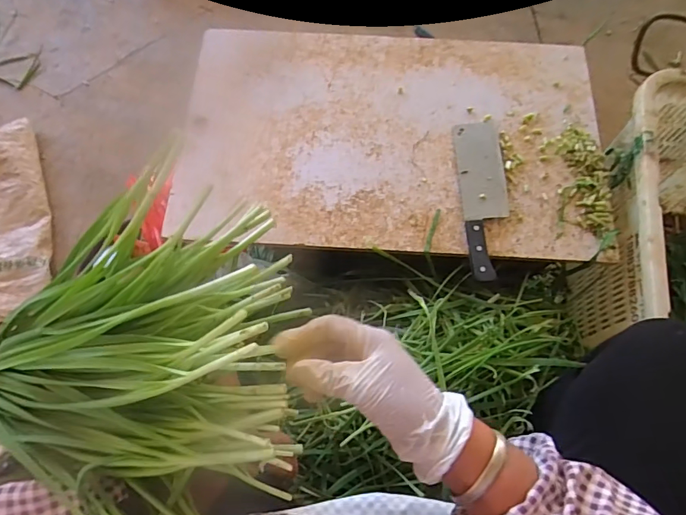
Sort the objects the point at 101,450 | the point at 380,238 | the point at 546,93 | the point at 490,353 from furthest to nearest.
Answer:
the point at 546,93
the point at 380,238
the point at 490,353
the point at 101,450

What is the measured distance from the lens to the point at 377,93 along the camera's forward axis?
0.748m

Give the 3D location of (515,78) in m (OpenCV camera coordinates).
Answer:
(0.287, -0.298, 0.753)

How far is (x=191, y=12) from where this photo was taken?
1.273 metres

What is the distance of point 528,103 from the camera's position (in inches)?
28.71

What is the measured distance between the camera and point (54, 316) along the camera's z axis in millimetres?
352

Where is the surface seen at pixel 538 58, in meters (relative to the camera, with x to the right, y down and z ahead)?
(0.329, -0.335, 0.765)

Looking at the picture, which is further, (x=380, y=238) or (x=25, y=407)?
(x=380, y=238)

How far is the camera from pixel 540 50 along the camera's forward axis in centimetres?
76.4

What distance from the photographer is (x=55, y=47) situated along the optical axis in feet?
4.056

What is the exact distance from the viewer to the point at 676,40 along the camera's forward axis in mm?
1067

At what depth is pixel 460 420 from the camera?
12.52 inches

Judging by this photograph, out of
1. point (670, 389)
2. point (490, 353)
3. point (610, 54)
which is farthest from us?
point (610, 54)

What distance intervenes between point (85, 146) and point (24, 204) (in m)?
0.199

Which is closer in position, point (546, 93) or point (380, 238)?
point (380, 238)

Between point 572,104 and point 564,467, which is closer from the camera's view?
point 564,467

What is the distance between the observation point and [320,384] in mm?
330

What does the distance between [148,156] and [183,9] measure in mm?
489

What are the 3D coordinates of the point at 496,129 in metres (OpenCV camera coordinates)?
(0.245, -0.204, 0.723)

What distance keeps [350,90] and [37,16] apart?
3.601 ft

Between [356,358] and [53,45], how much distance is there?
4.479 feet

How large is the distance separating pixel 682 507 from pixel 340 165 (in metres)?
0.572

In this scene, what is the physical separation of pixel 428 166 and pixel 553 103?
0.764ft
